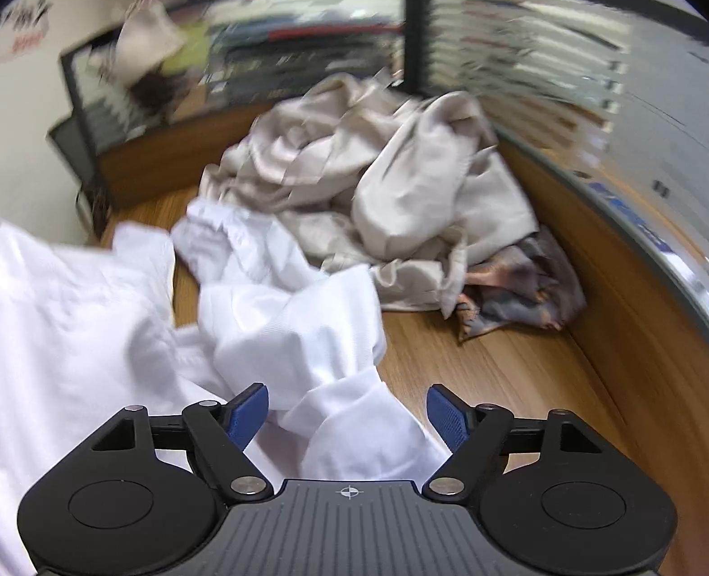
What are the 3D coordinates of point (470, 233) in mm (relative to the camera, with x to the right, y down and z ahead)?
(126, -60, 347)

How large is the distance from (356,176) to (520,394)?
0.994 ft

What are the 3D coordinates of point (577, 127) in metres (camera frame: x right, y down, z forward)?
(0.232, -0.171, 0.262)

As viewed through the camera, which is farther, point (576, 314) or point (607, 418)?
point (576, 314)

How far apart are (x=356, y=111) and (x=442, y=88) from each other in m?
0.194

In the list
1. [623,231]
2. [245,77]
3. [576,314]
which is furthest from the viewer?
[245,77]

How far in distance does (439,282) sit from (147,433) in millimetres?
296

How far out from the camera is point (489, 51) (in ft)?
1.135

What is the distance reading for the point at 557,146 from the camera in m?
0.300

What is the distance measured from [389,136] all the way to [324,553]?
428mm

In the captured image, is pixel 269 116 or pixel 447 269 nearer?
pixel 447 269

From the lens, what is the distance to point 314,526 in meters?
0.044

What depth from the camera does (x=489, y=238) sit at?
1.088 ft

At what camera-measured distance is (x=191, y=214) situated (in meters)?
0.403

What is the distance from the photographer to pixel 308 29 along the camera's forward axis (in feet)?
1.501

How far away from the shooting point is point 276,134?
18.97 inches

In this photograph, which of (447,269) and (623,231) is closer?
(623,231)

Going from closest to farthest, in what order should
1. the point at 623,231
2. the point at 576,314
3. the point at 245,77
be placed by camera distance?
the point at 623,231 → the point at 576,314 → the point at 245,77

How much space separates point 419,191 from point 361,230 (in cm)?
7.9

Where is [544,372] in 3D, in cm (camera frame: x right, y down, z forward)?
(19.4, 8.3, 29.4)

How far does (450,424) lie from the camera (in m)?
0.103

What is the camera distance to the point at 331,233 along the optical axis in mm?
392

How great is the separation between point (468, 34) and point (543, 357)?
0.455 meters
